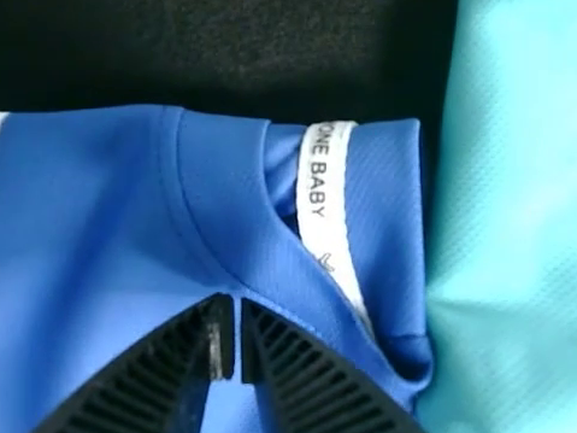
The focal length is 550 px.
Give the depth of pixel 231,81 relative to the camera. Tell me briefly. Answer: In camera coordinates, pixel 231,81 has a depth of 0.153 metres.
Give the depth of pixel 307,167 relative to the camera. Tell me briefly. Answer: In camera coordinates, pixel 307,167 has a depth of 0.130 metres.
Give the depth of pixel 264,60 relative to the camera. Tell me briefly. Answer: In camera coordinates, pixel 264,60 has a depth of 0.153 metres.
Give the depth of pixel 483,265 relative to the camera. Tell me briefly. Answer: In camera coordinates, pixel 483,265 has a depth of 0.123 metres.
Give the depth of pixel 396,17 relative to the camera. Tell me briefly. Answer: In camera coordinates, pixel 396,17 has a depth of 0.153 metres.
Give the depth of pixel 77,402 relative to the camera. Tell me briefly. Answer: In camera coordinates, pixel 77,402 has a depth of 0.086 metres.
